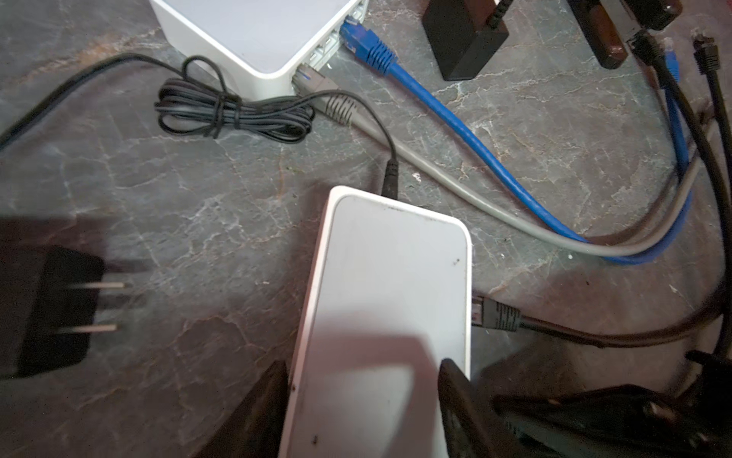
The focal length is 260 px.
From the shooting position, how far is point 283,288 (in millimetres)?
114

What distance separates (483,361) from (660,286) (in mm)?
159

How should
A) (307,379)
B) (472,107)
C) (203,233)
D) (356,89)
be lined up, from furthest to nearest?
(472,107) > (356,89) > (203,233) > (307,379)

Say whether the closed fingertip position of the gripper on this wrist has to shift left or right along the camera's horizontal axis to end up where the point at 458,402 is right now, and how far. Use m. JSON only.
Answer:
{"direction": "right", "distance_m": 0.029}

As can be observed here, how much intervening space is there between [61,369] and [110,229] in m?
0.048

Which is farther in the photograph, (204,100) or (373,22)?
(373,22)

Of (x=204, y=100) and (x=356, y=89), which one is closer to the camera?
(x=204, y=100)

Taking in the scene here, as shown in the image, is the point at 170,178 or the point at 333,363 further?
the point at 170,178

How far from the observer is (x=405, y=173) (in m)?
0.147

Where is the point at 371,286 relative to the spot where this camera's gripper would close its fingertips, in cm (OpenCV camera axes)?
(0.4, -2.9, 0.8)

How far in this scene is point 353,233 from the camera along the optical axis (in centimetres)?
10.5

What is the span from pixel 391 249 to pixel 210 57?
0.118m

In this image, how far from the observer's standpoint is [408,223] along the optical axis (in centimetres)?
11.3

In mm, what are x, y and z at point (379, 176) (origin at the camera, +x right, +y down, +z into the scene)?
(9, -26, 142)

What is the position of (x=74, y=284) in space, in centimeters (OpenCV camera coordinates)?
(-9.9, 1.8, 8.8)

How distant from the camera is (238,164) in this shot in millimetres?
123

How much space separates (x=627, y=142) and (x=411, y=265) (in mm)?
240

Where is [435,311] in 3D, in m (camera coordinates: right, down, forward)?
(0.030, 0.033, 0.107)

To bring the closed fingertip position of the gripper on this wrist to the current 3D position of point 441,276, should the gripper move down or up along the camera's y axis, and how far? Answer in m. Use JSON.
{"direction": "up", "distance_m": 0.031}

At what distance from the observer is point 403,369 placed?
97 mm

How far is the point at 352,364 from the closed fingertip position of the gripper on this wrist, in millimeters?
6

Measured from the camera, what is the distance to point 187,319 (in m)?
0.102

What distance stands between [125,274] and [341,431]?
0.099 m

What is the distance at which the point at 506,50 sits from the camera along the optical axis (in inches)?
7.93

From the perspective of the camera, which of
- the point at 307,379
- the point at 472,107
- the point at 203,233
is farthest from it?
the point at 472,107

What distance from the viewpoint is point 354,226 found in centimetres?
10.6

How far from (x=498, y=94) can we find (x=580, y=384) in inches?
7.04
